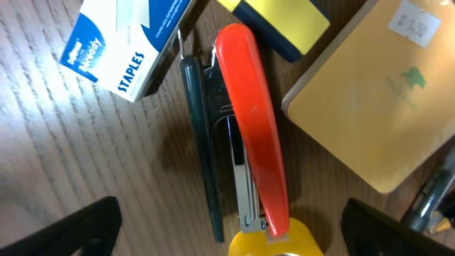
### Of the two upright gridlines in a rule-of-thirds overlay, which one, left or right, is closer to the yellow spiral-bound notebook?
A: right
B: left
A

### If a crop mistakenly cut the yellow spiral-bound notebook out of the photo, which half was kept, left or right?
A: left
B: right
A

